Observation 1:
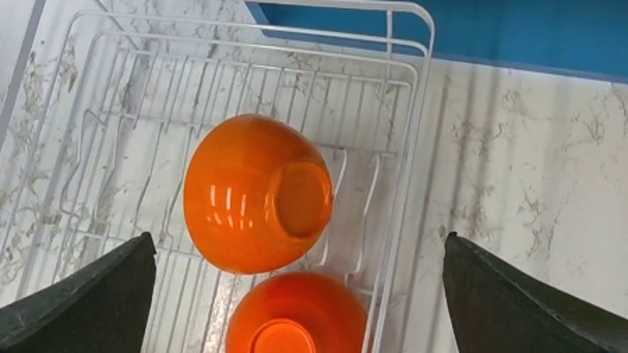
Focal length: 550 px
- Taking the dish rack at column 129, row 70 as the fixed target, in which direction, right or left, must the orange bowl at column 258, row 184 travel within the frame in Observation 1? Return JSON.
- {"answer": "left"}
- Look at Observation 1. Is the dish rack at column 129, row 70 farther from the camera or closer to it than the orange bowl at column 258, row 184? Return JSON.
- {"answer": "farther"}
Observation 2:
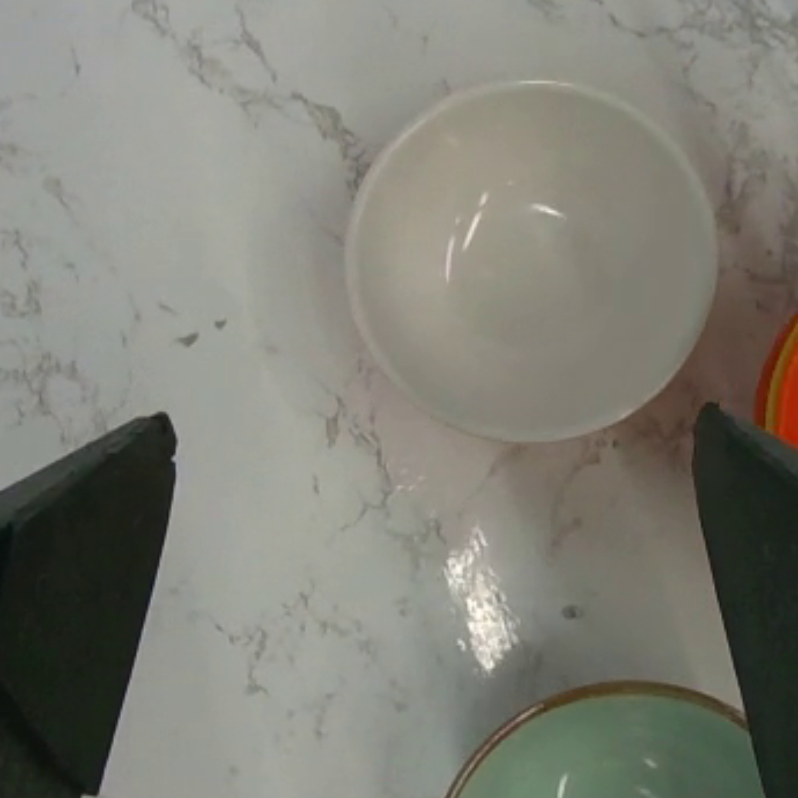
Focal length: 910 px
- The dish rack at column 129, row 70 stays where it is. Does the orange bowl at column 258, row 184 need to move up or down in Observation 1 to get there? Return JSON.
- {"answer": "up"}
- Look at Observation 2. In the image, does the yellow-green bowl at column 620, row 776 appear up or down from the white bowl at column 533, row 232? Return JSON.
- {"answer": "down"}
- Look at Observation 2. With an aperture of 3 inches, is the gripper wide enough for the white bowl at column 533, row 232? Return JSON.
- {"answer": false}
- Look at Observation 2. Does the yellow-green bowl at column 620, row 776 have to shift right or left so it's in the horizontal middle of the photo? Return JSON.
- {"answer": "left"}
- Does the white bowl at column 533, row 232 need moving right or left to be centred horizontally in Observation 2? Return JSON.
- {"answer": "left"}
